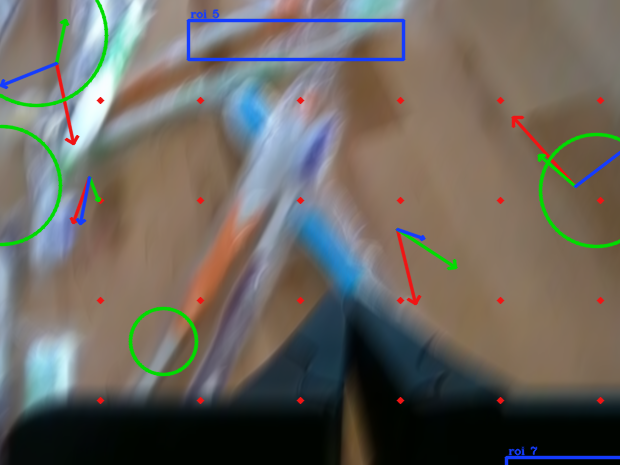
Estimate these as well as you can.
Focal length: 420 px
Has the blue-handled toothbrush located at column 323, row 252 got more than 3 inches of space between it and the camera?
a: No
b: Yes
b
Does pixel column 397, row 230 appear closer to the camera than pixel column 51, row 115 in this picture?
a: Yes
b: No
a
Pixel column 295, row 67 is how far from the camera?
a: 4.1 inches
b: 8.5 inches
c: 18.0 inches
b
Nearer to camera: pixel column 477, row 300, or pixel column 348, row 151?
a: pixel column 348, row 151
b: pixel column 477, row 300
b
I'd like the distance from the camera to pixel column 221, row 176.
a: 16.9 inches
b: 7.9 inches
b
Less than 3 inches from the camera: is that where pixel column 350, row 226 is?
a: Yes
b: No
b
